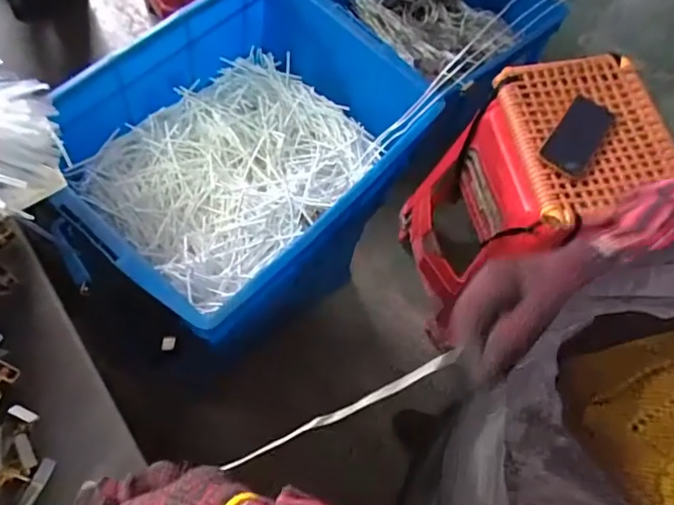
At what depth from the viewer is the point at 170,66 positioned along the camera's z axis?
92.1cm

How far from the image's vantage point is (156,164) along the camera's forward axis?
34.96 inches

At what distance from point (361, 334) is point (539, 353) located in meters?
1.017

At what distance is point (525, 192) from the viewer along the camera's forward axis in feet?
2.828

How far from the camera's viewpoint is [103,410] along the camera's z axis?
1.776 ft

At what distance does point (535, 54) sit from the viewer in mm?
1570

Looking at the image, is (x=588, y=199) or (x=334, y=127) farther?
(x=334, y=127)

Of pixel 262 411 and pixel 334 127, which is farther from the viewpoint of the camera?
pixel 262 411

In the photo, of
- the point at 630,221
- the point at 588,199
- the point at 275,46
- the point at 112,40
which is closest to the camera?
the point at 630,221

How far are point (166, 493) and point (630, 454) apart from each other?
0.887 ft

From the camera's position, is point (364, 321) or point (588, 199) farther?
point (364, 321)

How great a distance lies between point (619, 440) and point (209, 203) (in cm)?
75.5

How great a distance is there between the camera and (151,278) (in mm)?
678

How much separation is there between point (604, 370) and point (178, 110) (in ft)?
2.788

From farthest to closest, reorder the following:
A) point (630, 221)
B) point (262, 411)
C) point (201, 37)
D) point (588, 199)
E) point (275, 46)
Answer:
point (262, 411)
point (275, 46)
point (201, 37)
point (588, 199)
point (630, 221)

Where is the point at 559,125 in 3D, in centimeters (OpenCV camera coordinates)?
(37.8, -21.7, 91.6)

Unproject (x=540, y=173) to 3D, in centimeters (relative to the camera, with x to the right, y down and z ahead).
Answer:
(32.5, -12.6, 86.0)

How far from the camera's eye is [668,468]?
0.224 metres

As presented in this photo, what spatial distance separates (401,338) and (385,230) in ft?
0.940

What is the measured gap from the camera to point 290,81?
104.3cm

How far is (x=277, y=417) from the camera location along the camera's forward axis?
1.227 metres

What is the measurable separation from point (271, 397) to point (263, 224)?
50.0cm

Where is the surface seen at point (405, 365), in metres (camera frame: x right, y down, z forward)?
(0.167, 0.277, 1.308)
